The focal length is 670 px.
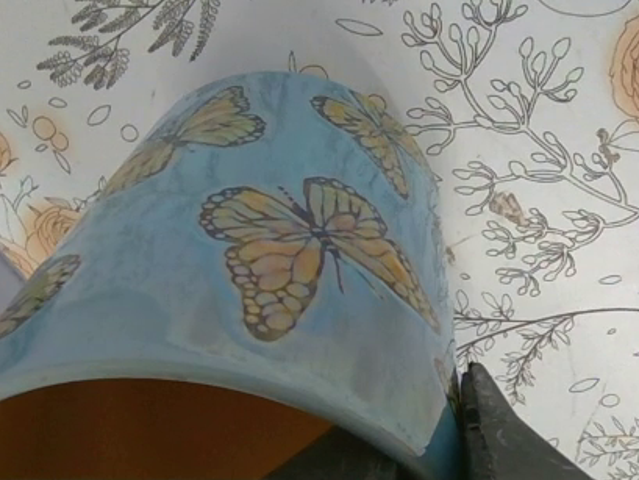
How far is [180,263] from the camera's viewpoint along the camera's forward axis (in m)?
0.103

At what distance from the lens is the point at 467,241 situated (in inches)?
8.57

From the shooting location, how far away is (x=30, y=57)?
0.245m

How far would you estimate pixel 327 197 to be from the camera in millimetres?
122

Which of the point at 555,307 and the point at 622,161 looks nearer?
the point at 622,161

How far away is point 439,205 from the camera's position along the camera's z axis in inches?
8.48

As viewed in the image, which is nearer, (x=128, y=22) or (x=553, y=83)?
(x=553, y=83)

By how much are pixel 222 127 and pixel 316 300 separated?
2.24 inches

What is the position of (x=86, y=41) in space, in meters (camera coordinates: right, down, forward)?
(-0.072, -0.063, 0.235)

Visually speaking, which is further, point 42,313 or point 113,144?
point 113,144

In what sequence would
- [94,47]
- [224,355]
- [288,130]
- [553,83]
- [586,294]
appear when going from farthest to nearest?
1. [94,47]
2. [586,294]
3. [553,83]
4. [288,130]
5. [224,355]

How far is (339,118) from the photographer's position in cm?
15.5

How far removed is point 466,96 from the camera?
0.652 ft

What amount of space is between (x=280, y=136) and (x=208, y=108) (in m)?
0.026

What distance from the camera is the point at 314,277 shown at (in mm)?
103

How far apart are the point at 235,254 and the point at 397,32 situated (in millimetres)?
119

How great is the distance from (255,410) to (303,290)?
60mm

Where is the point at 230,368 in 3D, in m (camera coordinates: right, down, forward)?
(-0.011, 0.016, 0.085)

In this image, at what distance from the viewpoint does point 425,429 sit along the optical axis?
0.095m

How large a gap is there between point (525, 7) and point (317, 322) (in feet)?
0.425

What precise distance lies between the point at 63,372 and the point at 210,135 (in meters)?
0.065

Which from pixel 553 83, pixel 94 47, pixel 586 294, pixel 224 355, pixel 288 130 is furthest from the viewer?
pixel 94 47

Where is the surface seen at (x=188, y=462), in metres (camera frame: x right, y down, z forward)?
(-0.027, 0.048, 0.148)
